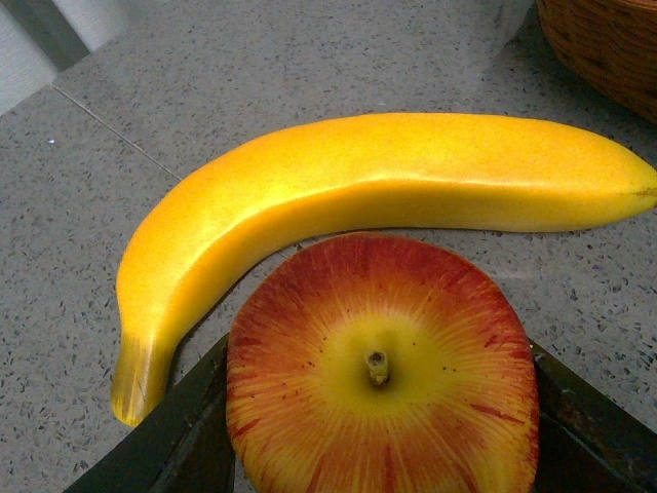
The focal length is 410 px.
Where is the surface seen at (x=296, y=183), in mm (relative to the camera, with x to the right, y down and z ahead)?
(-11, -23, 136)

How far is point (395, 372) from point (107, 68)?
0.889 feet

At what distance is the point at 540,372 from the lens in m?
0.078

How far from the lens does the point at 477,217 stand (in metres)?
0.142

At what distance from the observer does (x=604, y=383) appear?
0.125 meters

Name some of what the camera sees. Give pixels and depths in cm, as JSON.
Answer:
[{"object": "apple", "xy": [380, 371], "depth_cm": 7.1}]

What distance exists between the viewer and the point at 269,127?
0.201 metres

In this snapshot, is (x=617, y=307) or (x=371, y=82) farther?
(x=371, y=82)

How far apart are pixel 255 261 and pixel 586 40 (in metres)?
0.155

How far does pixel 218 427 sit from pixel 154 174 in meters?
0.162

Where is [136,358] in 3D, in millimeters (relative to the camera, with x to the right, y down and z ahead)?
(-63, 35, 132)

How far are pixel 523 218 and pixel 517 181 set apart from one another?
16mm

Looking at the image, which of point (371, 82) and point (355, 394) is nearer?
point (355, 394)

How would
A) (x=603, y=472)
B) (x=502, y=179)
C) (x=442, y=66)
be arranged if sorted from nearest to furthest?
(x=603, y=472) < (x=502, y=179) < (x=442, y=66)

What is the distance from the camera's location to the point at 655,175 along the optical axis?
0.129m

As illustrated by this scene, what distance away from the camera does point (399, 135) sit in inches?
5.35

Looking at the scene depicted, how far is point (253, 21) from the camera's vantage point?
0.829 feet

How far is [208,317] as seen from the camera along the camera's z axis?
15.5 centimetres
